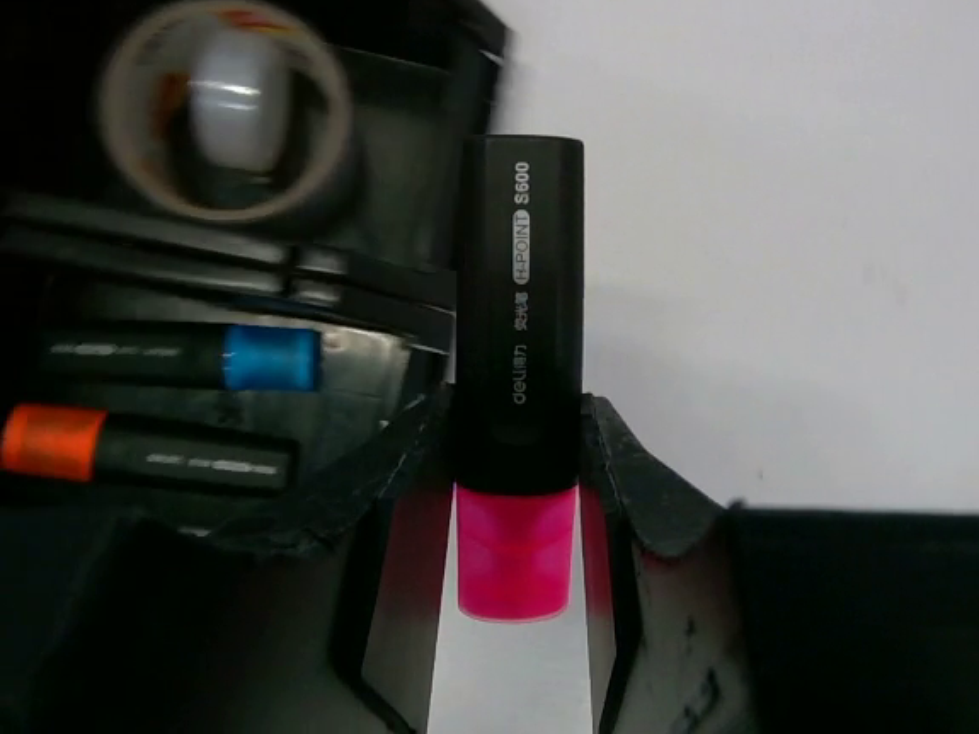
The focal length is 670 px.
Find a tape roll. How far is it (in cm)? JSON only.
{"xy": [148, 68], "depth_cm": 24.7}
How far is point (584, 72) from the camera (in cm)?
31.1
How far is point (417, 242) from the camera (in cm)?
25.4
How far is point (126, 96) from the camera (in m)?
0.239
